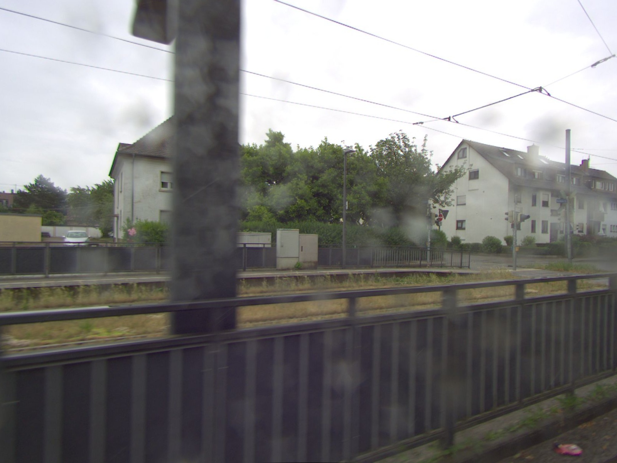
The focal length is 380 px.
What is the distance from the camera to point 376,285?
35.9ft

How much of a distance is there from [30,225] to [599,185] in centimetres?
6715

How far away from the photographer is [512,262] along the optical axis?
19207 mm

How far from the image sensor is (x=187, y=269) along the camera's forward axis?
11.9 metres

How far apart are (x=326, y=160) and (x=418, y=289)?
619 inches

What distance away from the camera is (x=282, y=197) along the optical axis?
70.7 feet

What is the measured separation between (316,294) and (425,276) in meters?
6.27

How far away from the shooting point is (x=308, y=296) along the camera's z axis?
848cm

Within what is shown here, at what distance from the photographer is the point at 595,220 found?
4809 centimetres

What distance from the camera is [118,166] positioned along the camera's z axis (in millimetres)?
30443

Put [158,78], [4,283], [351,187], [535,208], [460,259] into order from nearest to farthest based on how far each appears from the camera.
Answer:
[158,78] → [4,283] → [460,259] → [351,187] → [535,208]

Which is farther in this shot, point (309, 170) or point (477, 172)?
point (477, 172)

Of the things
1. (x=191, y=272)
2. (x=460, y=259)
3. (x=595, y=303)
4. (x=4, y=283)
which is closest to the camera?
(x=595, y=303)

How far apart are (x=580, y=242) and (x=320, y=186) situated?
29.5 meters

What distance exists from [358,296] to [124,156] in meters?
24.7

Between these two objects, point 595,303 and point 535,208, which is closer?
point 595,303

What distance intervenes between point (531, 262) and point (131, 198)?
26428 mm

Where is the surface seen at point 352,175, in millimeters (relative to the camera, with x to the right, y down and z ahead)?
(2792, -3422, 24335)

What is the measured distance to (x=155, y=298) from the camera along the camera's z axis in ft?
27.3

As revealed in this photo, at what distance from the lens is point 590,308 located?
3.17 metres

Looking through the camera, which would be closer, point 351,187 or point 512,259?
point 512,259

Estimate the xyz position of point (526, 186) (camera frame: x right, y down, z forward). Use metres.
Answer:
(23.60, -4.70, 41.04)

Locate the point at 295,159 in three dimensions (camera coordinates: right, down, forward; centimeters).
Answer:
(-84, -448, 2465)
